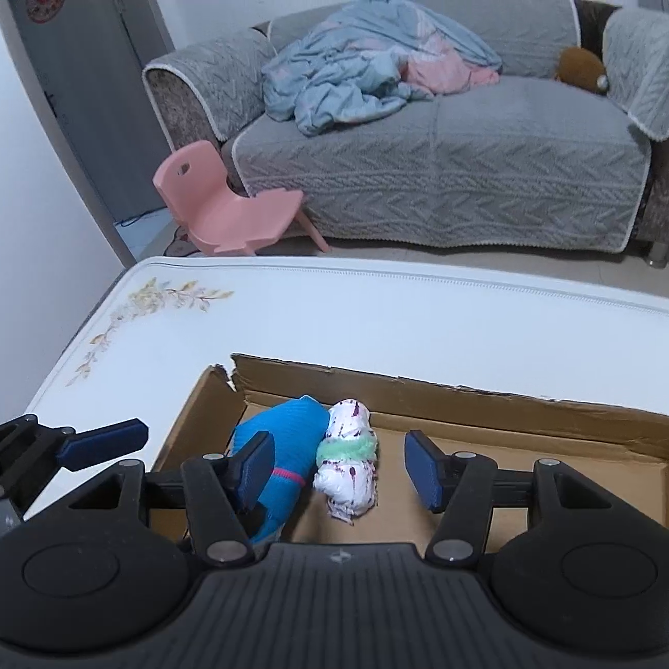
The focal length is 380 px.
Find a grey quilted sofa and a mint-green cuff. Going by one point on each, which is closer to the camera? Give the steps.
Grey quilted sofa: pixel (445, 170), depth: about 85.8 cm
Mint-green cuff: pixel (348, 453), depth: about 21.3 cm
Comparison: 21.3 < 85.8
Closer to the camera: mint-green cuff
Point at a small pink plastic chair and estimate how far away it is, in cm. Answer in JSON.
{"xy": [224, 205], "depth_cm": 102.6}
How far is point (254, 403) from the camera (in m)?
0.29
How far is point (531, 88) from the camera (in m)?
0.84
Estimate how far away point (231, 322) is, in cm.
36.1
